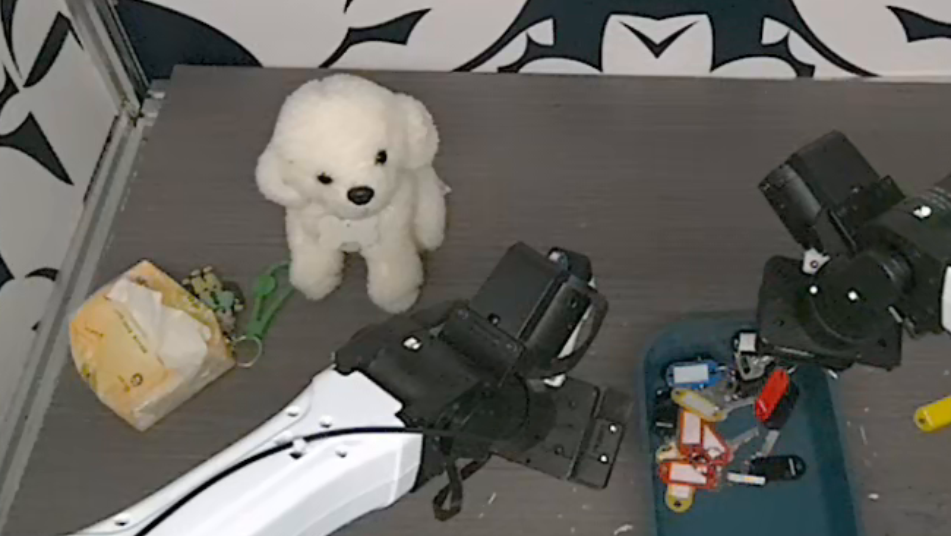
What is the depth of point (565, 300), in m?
0.656
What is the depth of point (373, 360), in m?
0.582
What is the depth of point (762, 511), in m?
0.917
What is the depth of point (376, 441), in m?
0.542
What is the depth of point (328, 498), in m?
0.516
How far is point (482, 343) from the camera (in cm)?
63.8
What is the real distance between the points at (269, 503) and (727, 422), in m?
0.533
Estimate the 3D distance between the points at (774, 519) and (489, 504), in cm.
23.6
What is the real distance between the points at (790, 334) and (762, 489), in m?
0.218
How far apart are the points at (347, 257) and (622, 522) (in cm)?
36.1
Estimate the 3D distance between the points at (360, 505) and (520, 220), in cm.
59.0
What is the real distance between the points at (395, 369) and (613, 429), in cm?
21.5
